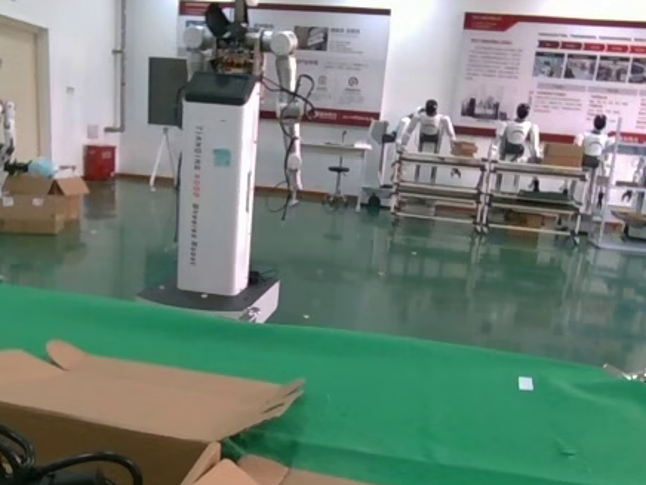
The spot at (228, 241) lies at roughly 2.59 m from the camera.
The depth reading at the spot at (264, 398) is 0.59 m.
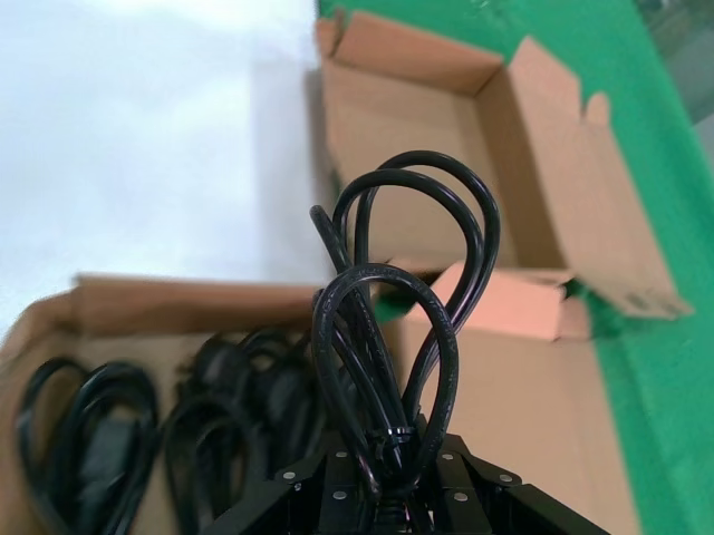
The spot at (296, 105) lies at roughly 0.40 m from the camera.
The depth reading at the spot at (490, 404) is 0.34 m.
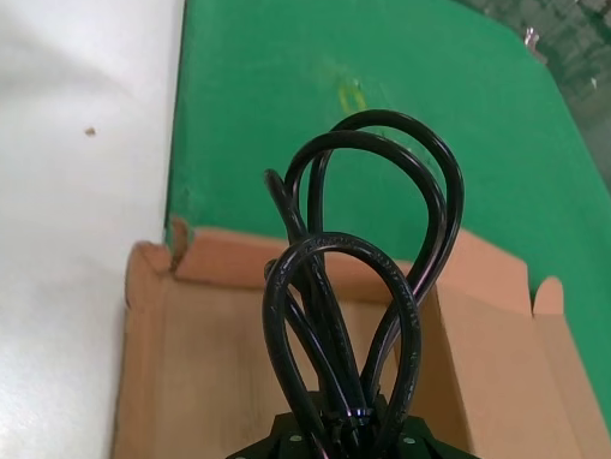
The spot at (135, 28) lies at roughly 0.41 m from the camera.
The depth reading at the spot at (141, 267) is 0.26 m.
